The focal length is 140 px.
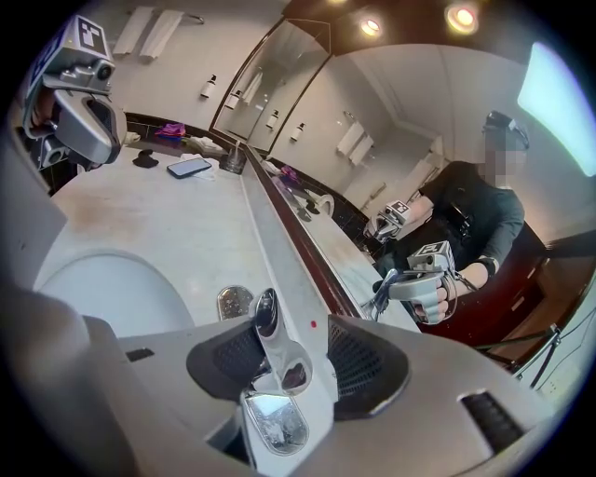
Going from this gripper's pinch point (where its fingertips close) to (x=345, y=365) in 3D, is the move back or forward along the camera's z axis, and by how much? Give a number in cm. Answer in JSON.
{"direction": "back", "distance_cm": 3.3}

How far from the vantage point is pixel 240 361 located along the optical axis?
6.9 centimetres

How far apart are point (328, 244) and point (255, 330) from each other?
52.6 cm

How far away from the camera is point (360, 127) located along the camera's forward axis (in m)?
1.117

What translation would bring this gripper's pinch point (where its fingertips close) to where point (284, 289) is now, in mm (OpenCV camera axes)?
(-22, 40, 158)

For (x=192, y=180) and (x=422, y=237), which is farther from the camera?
(x=422, y=237)

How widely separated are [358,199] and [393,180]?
46.2cm

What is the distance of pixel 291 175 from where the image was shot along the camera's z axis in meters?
1.187

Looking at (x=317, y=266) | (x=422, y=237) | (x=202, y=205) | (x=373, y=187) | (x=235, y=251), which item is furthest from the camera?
(x=373, y=187)

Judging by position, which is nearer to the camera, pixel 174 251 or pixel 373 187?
pixel 174 251

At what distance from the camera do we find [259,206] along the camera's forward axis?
16.00 inches

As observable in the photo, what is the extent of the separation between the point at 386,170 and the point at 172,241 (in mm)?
1878

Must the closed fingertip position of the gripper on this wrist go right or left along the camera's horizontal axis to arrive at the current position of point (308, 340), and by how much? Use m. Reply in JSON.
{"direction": "right", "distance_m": 0.022}

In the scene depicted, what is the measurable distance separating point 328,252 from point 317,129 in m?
1.196

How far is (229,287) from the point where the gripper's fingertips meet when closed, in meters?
0.170

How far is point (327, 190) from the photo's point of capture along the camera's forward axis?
1.609 m

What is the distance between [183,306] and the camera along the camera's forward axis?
16.5 centimetres

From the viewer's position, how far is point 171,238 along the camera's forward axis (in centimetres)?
22.6

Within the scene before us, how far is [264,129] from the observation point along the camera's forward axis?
99.6 cm

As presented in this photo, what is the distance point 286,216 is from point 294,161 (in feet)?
3.983

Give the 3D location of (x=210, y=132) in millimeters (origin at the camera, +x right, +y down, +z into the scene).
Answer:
(-623, -771, 745)

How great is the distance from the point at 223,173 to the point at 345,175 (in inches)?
55.56

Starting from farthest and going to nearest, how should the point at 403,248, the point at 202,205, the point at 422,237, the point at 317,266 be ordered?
the point at 403,248 > the point at 422,237 > the point at 202,205 > the point at 317,266

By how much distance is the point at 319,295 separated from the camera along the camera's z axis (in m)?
0.193

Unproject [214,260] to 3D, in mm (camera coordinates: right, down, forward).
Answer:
(-168, 37, 253)

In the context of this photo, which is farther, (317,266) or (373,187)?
(373,187)

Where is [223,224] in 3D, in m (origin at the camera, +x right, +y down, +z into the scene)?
(-0.197, -0.044, 0.341)
